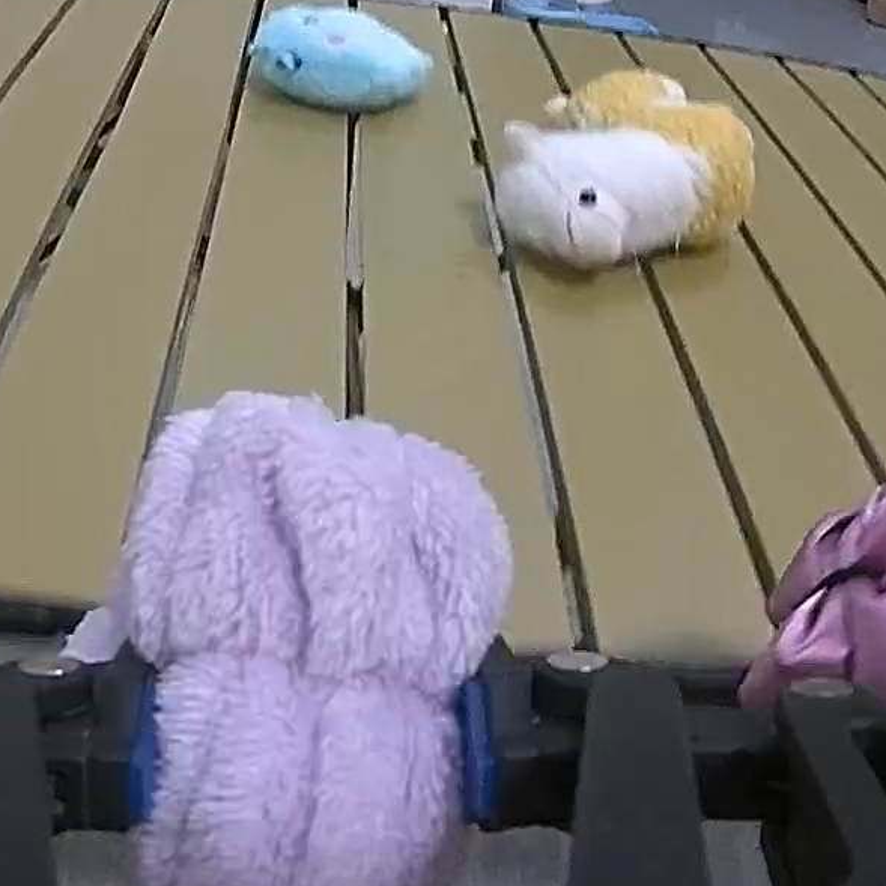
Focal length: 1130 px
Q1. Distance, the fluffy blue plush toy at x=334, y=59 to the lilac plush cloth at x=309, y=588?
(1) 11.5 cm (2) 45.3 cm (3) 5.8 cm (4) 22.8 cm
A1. 2

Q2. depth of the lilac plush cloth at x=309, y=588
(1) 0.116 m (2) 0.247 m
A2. 1

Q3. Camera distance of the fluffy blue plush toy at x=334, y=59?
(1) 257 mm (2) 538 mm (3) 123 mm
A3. 2

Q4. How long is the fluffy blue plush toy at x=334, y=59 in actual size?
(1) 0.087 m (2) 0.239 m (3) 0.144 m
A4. 1

